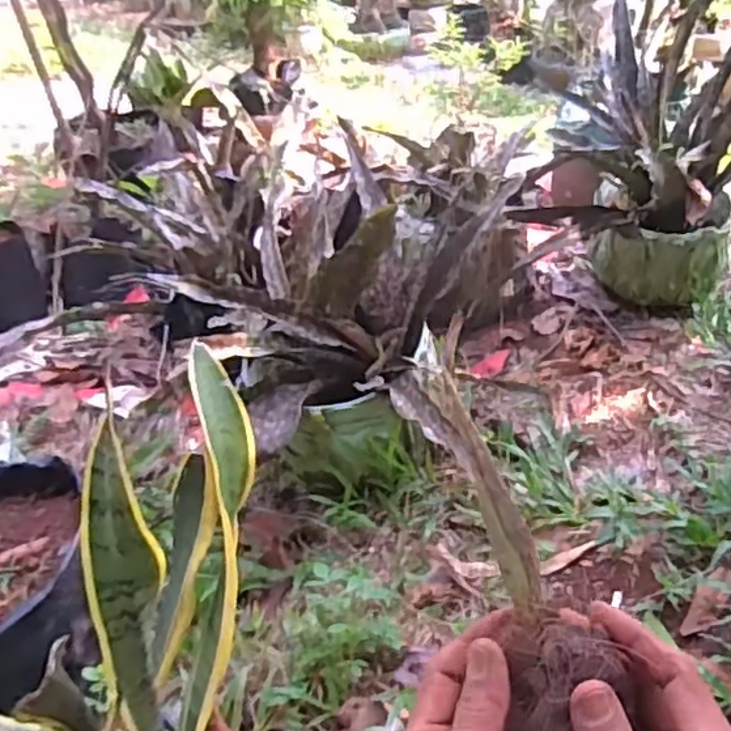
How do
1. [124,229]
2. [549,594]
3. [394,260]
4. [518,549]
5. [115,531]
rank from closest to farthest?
[518,549], [115,531], [549,594], [394,260], [124,229]

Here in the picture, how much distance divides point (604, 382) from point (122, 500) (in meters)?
1.075

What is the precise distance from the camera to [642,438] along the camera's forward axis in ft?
4.013

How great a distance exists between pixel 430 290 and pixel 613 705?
2.992 feet

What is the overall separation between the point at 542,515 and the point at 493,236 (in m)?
0.559

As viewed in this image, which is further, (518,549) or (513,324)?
(513,324)

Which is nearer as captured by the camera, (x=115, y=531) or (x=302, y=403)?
(x=115, y=531)

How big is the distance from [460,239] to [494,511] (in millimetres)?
868

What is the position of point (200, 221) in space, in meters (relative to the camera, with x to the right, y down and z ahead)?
(-0.284, -0.272, 1.496)

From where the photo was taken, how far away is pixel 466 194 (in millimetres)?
1371

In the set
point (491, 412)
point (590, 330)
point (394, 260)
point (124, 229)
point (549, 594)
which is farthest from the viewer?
point (124, 229)

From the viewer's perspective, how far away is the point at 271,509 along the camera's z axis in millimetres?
1257

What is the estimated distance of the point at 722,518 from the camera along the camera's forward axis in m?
1.030

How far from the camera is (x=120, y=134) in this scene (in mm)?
2248

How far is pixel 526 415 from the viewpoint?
1.290 m

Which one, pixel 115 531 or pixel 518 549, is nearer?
pixel 518 549

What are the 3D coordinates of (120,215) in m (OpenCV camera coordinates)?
(-0.522, -0.344, 1.857)

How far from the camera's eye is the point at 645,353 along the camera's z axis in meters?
1.444

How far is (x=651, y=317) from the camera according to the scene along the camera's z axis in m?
1.530

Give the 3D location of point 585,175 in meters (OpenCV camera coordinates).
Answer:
(0.612, -0.519, 1.908)

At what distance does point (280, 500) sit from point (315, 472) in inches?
3.24

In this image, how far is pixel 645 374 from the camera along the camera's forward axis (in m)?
1.394

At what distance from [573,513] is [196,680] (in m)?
0.624
